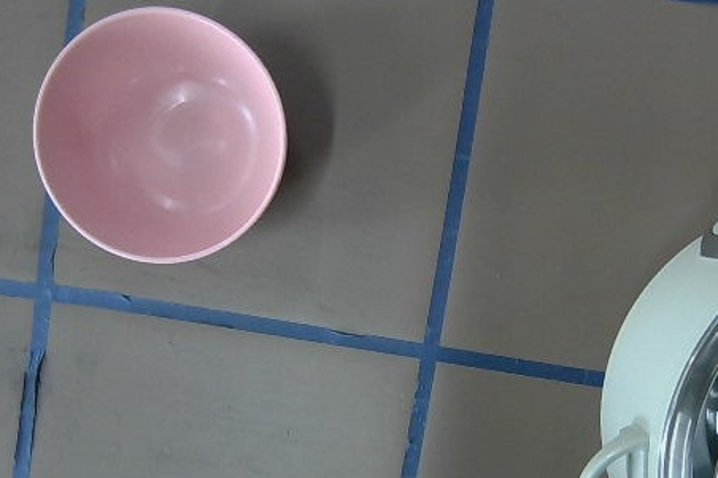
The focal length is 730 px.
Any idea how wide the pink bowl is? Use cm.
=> 13.2 cm
